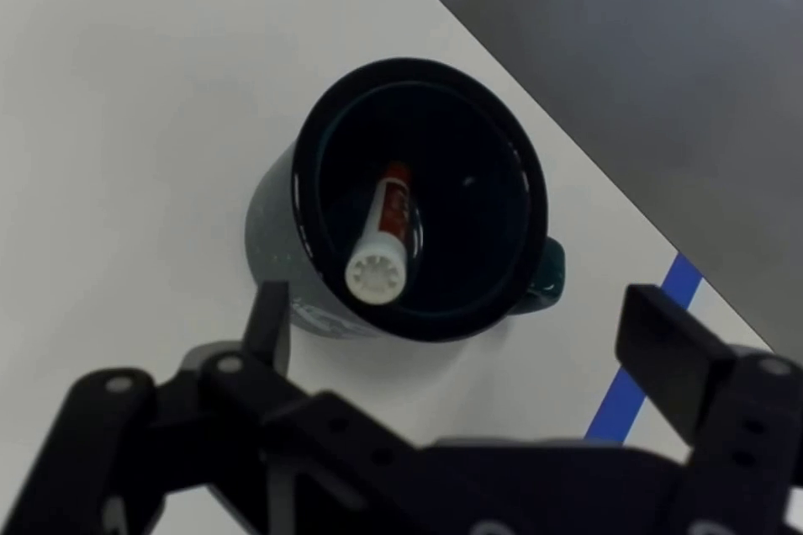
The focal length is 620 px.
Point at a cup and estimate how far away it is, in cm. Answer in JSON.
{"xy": [409, 113], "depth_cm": 24.1}
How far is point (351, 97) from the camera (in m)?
0.211
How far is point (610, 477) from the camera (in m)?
0.089
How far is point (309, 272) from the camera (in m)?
0.204
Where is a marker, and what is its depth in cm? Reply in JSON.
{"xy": [375, 275], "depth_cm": 19.0}
